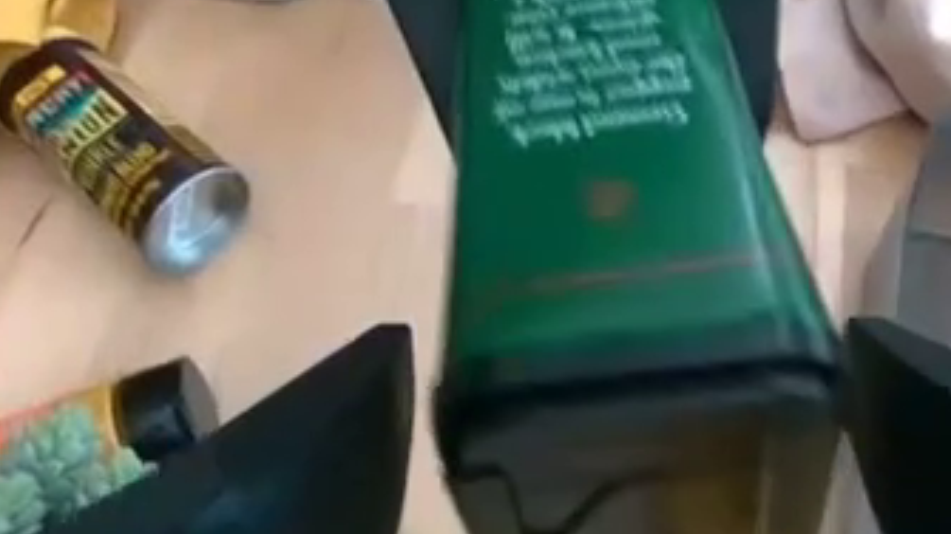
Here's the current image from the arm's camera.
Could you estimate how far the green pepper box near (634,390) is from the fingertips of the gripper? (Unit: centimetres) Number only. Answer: 4.0
